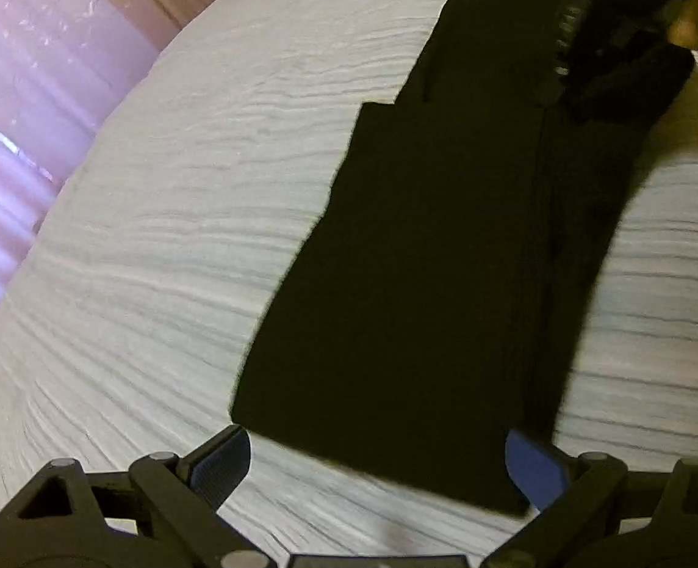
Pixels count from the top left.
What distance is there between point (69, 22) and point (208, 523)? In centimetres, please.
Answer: 193.4 cm
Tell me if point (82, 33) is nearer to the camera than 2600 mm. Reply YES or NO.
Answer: YES
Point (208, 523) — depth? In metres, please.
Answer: 0.071 m
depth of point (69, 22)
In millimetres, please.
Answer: 1292 mm
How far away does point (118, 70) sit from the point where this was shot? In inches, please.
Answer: 59.5 in
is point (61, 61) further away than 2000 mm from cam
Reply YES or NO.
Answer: NO
